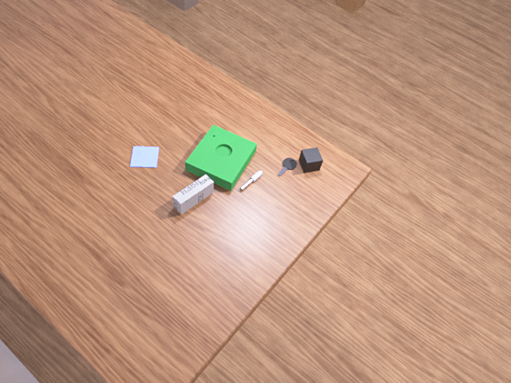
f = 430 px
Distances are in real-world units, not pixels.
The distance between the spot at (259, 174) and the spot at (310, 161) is 3.8 inches.
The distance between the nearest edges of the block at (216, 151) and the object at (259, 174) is 0.5 inches.
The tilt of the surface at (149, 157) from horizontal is 0°.
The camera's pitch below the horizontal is 56°.
